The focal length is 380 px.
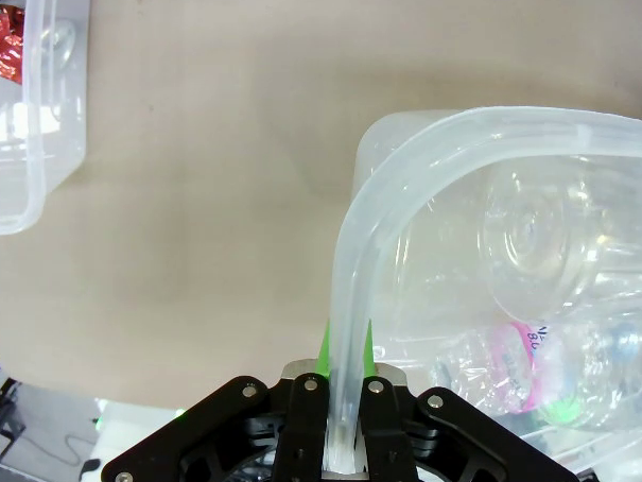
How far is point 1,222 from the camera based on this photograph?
0.204 meters

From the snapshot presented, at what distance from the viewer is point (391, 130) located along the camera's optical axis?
27.7 centimetres

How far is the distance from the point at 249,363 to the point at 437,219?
0.237 metres

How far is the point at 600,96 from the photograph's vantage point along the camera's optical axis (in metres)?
0.264

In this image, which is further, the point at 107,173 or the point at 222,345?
the point at 222,345

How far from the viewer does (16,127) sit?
268 mm

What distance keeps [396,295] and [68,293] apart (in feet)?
1.077

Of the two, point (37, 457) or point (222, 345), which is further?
point (37, 457)

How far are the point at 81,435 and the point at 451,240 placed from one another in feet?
8.123

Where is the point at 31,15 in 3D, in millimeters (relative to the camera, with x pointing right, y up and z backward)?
(-166, 131, -147)

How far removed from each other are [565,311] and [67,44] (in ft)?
1.605

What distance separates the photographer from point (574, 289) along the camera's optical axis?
28.7cm

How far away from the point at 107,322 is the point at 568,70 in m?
0.501

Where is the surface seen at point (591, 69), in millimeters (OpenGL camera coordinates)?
(237, 152, -254)

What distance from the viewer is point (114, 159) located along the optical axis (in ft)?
0.943

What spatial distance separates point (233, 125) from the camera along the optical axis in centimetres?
28.0

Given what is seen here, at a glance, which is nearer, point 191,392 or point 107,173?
point 107,173

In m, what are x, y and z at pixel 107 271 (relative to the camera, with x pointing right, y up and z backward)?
(-0.205, -0.028, -0.331)

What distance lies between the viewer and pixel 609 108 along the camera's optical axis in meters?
0.268

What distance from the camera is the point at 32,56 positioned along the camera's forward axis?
0.159 m

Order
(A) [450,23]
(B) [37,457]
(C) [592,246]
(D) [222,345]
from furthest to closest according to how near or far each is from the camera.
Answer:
1. (B) [37,457]
2. (D) [222,345]
3. (C) [592,246]
4. (A) [450,23]

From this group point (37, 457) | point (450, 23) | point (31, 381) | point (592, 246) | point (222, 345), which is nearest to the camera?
point (450, 23)
